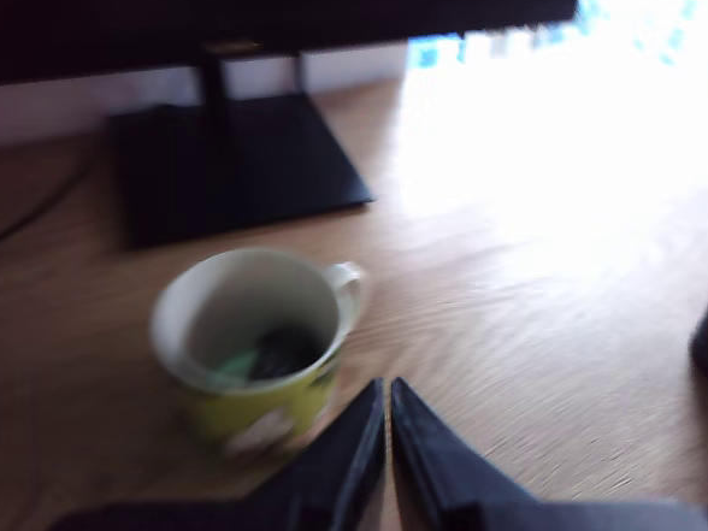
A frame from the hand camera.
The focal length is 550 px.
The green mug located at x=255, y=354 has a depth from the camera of 0.295 meters.
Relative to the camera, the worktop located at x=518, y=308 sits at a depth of 0.350 meters.
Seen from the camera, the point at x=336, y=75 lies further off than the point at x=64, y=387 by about 0.256 meters.
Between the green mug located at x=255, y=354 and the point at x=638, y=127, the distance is 0.428 meters.
